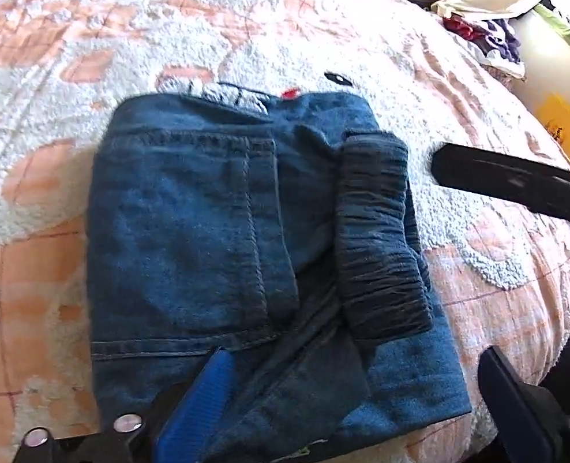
- What's the depth to the folded pants at pixel <250, 262>? No need to be exact. Tell me briefly.
- Roughly 141 millimetres from the viewpoint.
- Figure out whether the surface at <322, 43> or the surface at <407, 359> is nearer the camera. Tell me briefly.
- The surface at <407, 359> sits closer.
- How do the surface at <107, 255> and the surface at <521, 156> compare, which is closer to the camera? Tell me briefly.
- Looks like the surface at <107, 255>.
- In this picture, how far from the camera is the surface at <556, 173>? No need to be exact. Tell me briefly.
- 95 millimetres from the camera.
- In three-dimensional space, how far apart are the folded pants at pixel <250, 262> and the surface at <407, 359>? No need to be exact. Tell me briefly.
- 98 millimetres or so.
